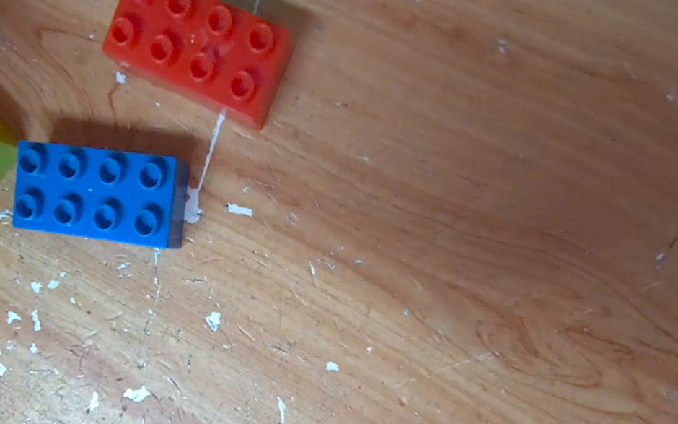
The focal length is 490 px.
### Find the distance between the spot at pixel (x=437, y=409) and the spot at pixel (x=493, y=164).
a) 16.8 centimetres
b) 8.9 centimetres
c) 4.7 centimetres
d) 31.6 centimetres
b

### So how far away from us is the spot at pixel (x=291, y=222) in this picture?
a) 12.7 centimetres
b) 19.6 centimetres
b

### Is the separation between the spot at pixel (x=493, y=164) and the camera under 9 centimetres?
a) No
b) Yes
a

